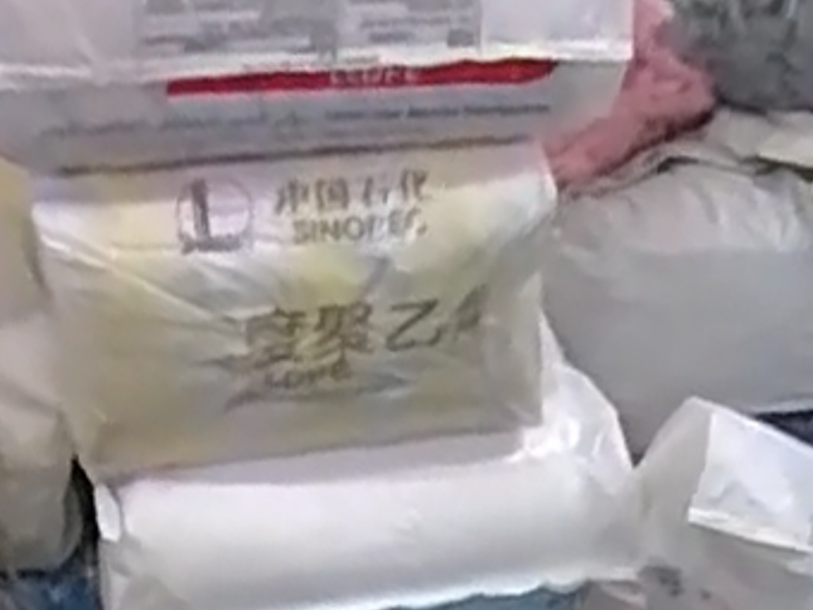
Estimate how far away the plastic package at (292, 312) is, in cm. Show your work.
Opposite edges: (51, 332), (539, 283)
Physical size ≈ 31.5 cm
Size in pixels = √((539 − 51)² + (332 − 283)²) = 490 px
Focal length ≈ 1600 px
Depth = focal length × physical size / size in pixels = 1600 × 31.5 / 490 = 102.9 cm
